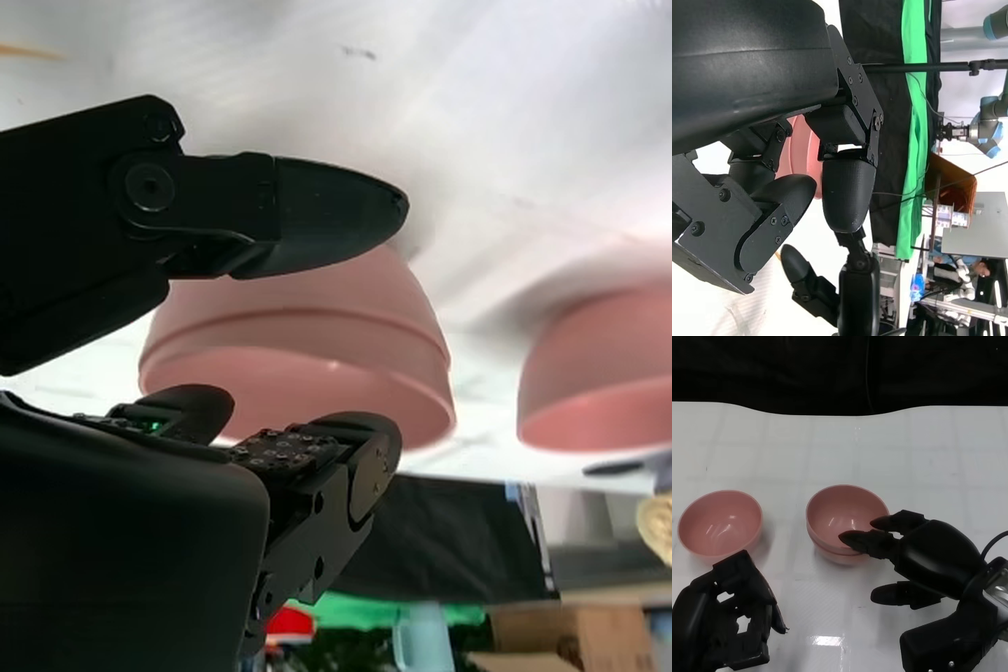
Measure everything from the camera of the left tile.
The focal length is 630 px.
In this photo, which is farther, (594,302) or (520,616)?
(520,616)

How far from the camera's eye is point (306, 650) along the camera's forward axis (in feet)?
10.01

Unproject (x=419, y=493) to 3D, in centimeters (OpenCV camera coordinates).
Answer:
(11.7, 22.1, 89.5)

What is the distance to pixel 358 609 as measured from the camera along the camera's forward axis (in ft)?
2.85

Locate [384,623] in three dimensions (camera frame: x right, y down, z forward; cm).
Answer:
(7.1, 42.2, 93.0)

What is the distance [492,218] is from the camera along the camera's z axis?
0.27 meters

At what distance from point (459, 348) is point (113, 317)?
0.33m

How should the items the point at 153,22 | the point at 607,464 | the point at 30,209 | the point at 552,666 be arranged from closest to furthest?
1. the point at 30,209
2. the point at 153,22
3. the point at 607,464
4. the point at 552,666

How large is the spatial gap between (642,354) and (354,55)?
192mm

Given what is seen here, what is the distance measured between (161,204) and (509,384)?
16.25 inches

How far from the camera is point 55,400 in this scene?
0.43 meters

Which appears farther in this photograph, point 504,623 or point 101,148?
point 504,623

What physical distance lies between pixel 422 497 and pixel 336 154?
2.424 ft

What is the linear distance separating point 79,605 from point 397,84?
0.18 meters

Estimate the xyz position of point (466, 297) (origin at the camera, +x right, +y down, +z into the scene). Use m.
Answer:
(0.068, -0.020, 0.339)

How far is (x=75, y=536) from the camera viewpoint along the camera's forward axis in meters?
0.06

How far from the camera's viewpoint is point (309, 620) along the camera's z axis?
87.2 cm

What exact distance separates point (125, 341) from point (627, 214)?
266 millimetres

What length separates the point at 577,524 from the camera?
1.55 meters

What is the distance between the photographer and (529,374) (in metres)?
0.34

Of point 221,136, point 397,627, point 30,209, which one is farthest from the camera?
point 397,627

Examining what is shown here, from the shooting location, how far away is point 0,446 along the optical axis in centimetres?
5.8

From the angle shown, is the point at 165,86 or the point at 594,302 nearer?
the point at 165,86
